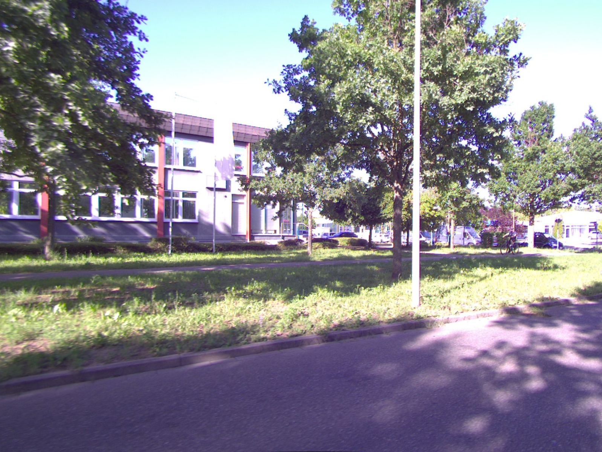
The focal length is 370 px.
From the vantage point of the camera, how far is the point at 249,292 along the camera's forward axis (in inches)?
339

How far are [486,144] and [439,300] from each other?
4.94m

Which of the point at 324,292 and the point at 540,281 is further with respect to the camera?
the point at 540,281

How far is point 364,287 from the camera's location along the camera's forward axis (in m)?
9.30

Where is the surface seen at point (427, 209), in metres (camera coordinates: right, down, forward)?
(9.11, -1.10, 26.35)

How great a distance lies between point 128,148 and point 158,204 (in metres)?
19.0

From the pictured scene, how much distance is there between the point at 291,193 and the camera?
21354mm

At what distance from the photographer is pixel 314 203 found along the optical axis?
21.5 metres

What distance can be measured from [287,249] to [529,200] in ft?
77.2

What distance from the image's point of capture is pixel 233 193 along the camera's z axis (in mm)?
26956

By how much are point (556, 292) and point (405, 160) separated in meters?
6.37

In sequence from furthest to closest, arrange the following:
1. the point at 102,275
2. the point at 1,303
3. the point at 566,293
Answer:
the point at 102,275
the point at 566,293
the point at 1,303

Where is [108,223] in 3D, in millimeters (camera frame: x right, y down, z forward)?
(-11581, -122, 22837)

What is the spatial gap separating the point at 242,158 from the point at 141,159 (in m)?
21.3

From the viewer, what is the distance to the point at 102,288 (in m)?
9.21

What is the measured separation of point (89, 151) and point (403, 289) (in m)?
6.55

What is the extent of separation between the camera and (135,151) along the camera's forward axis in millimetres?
6186

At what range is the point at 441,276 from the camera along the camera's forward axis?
11251 mm

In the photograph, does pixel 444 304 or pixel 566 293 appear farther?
pixel 566 293

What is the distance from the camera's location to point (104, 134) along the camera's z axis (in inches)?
213

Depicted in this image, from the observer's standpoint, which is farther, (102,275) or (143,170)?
(102,275)

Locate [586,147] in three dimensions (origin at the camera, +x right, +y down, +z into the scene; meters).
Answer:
(17.25, -4.57, 21.68)

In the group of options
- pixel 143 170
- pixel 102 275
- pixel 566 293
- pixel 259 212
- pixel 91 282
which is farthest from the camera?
pixel 259 212
